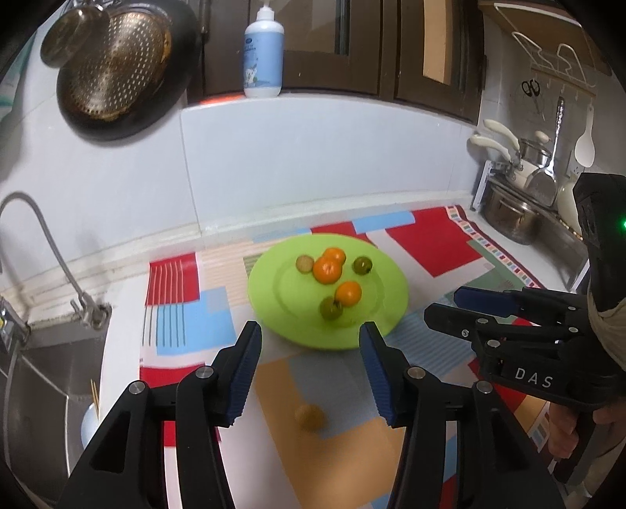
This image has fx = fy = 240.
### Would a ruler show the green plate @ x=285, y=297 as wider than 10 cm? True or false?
true

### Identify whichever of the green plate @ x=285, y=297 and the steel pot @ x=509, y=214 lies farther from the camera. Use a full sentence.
For the green plate @ x=285, y=297 versus the steel pot @ x=509, y=214, the deeper object is the steel pot.

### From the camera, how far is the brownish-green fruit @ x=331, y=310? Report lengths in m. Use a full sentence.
The distance from the camera to the brownish-green fruit @ x=331, y=310 is 0.27 m.

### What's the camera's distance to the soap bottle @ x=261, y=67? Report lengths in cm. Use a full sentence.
In camera coordinates, the soap bottle @ x=261, y=67 has a depth of 25 cm.

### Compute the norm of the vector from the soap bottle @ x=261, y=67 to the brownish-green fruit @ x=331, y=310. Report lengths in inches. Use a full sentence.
The 3D distance between the soap bottle @ x=261, y=67 and the brownish-green fruit @ x=331, y=310 comes to 14 in.

